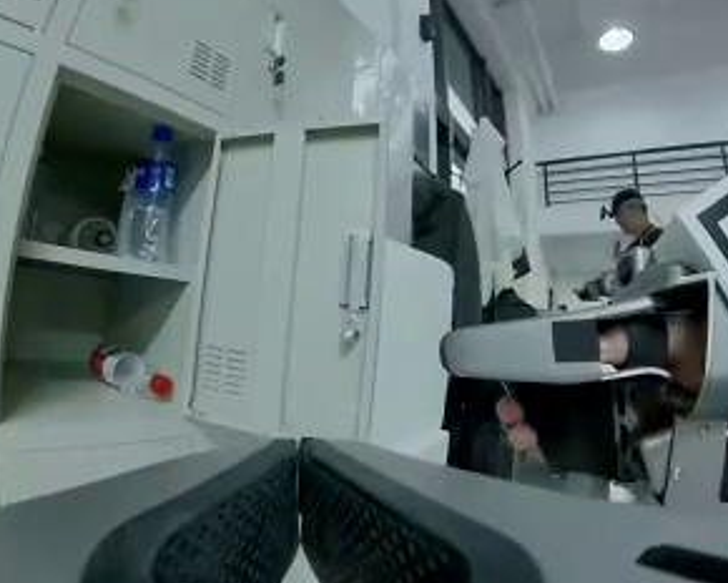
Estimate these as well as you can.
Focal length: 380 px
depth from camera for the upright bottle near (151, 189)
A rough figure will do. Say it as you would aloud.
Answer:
Fifty-one centimetres
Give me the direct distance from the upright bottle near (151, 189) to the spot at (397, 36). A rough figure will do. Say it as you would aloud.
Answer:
Two hundred ten centimetres
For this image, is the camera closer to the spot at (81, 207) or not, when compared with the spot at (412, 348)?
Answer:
Yes
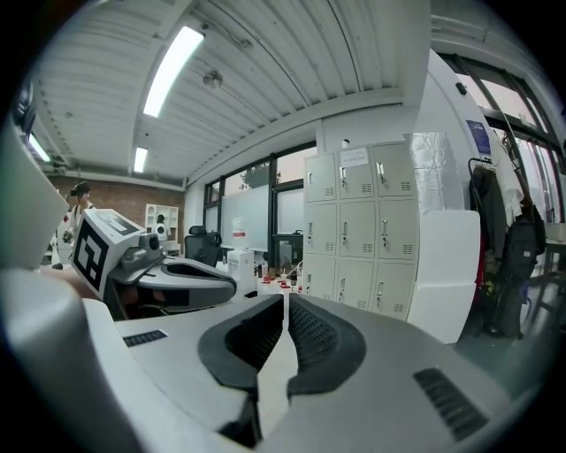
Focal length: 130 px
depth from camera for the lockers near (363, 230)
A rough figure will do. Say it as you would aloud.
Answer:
Ninety-three centimetres
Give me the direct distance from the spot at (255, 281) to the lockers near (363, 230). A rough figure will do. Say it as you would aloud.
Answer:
One hundred seventy-seven centimetres
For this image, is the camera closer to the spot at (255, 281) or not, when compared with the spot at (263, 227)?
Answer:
Yes
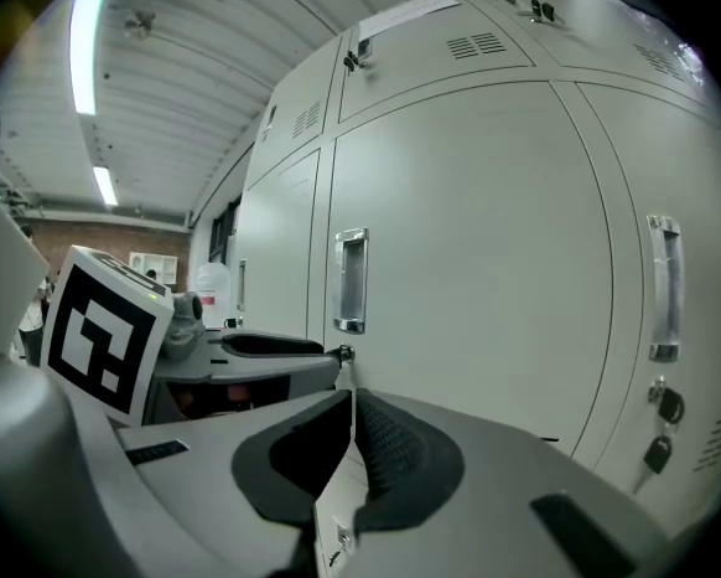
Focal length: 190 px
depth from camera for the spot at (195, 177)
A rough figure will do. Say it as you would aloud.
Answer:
Two hundred eleven centimetres
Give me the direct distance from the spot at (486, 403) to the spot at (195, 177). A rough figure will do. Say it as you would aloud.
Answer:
Three hundred eighty-two centimetres
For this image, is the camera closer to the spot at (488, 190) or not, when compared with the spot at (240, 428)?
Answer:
No
